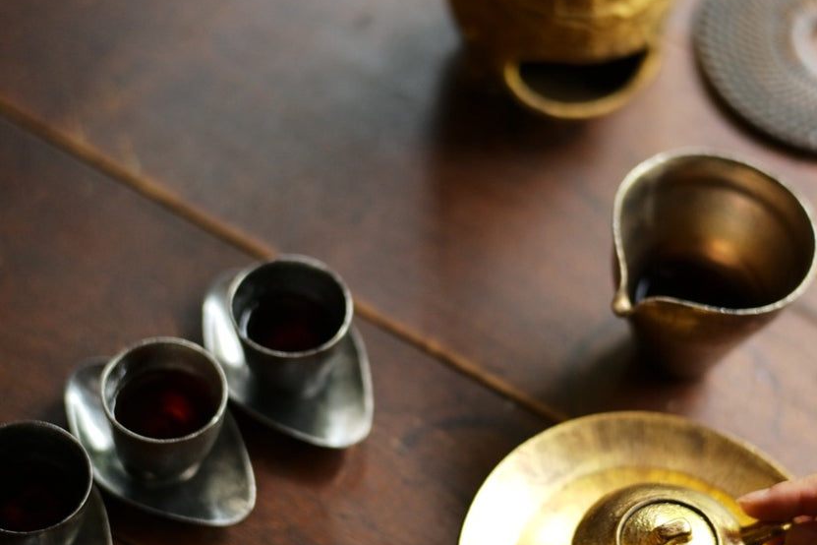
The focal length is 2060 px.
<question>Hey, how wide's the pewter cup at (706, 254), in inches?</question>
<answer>Looks like 4.1 inches.</answer>
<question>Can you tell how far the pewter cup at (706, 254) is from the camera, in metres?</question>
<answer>Looks like 1.076 metres.</answer>
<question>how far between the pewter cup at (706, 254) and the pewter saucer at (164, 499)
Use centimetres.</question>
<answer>About 30.8 centimetres apart.</answer>
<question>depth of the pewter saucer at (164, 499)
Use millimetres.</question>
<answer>998 millimetres.</answer>
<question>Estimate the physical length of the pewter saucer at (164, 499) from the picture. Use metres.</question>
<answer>About 0.103 metres, I think.</answer>
